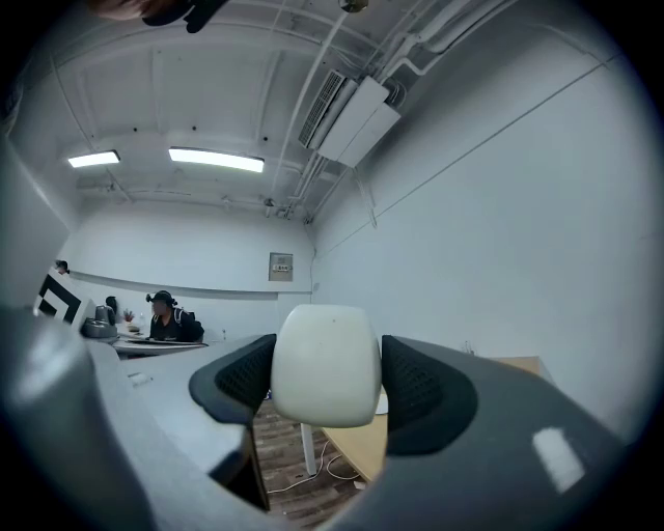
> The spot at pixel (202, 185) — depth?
193.7 cm
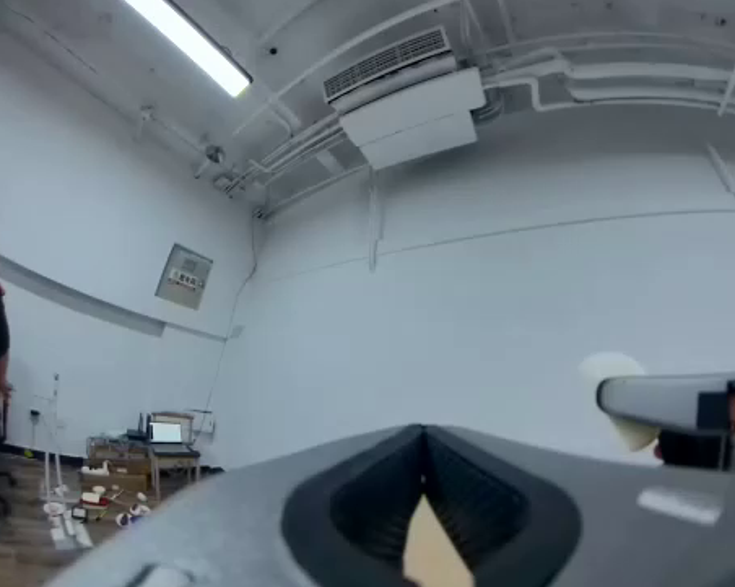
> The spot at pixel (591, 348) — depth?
79.9 cm
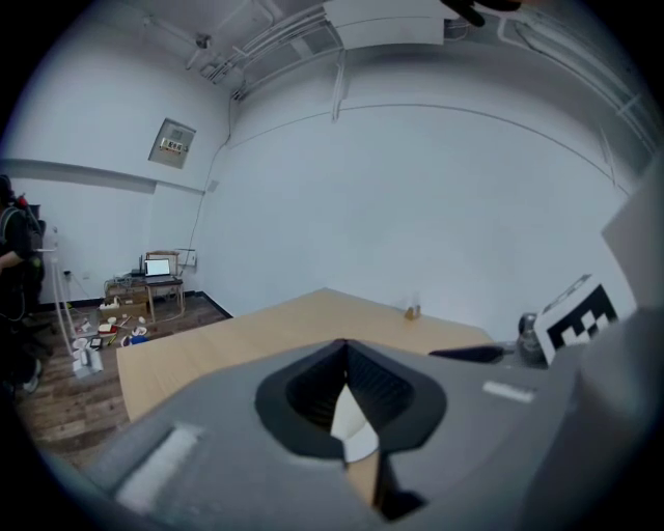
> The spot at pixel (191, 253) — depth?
146.6 cm
